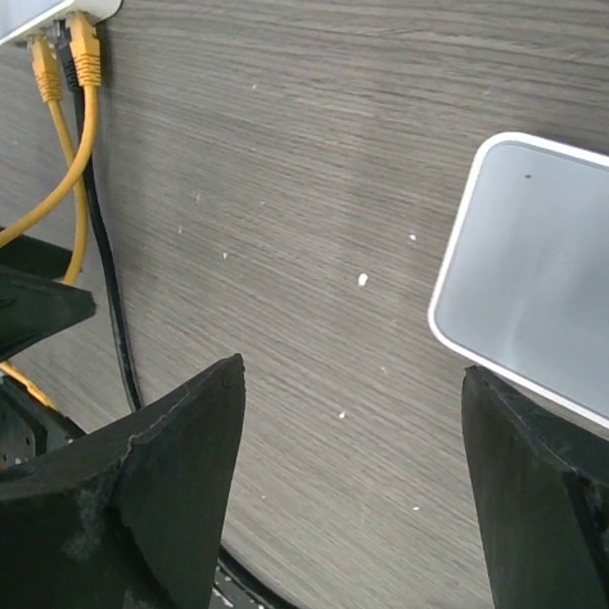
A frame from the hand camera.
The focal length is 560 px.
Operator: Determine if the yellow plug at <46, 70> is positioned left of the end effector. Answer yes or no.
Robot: Yes
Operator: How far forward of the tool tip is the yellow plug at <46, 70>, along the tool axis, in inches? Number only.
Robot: 8.3
